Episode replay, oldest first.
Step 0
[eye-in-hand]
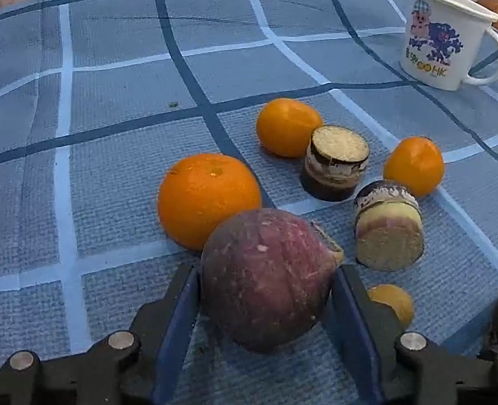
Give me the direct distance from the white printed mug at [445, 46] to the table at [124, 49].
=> 12.3 inches.
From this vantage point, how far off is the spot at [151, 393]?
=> 2.6 inches.
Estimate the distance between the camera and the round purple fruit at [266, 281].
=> 4.2 inches.
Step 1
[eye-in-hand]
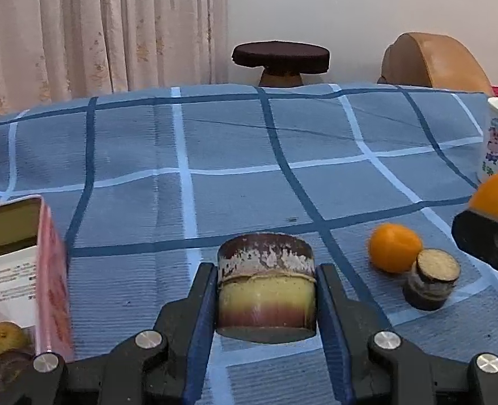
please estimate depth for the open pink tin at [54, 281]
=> 7.3 inches.
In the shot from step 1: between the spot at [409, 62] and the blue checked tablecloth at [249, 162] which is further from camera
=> The spot at [409, 62].
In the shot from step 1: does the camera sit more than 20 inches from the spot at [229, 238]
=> No.
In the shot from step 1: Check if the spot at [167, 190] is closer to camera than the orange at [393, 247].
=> No.
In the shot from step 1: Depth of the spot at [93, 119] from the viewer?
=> 14.5 inches.
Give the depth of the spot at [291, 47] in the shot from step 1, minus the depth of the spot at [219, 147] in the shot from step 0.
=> 75.8 inches.
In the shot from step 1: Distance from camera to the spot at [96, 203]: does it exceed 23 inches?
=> No.
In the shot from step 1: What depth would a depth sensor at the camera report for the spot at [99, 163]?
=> 13.9 inches.
